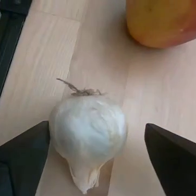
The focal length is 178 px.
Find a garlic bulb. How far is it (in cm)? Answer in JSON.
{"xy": [87, 133], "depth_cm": 9.0}
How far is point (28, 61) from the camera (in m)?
0.140
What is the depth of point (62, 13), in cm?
15.1
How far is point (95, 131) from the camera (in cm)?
9.1
